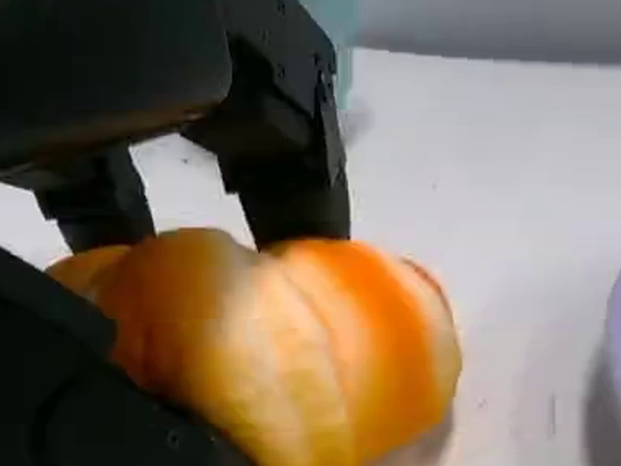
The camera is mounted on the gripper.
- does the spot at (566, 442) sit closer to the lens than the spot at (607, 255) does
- Yes
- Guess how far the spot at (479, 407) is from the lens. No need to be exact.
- I'd estimate 15 cm.
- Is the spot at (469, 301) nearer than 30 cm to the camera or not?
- Yes
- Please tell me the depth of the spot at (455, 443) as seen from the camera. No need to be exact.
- I'd estimate 14 cm.
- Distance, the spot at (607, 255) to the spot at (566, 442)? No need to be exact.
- Roughly 8 cm.
